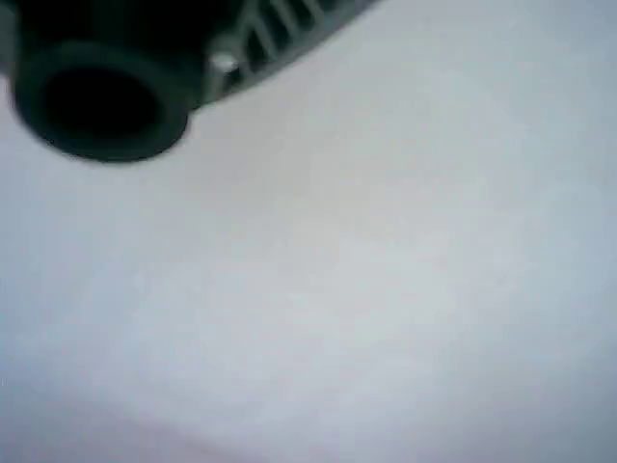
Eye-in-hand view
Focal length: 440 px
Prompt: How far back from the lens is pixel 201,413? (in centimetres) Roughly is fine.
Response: 20 cm

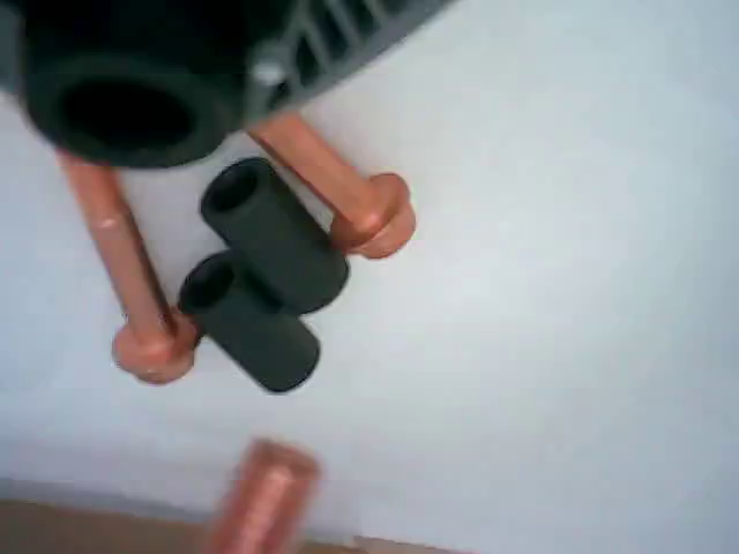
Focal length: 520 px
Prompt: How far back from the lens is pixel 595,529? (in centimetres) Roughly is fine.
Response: 18 cm

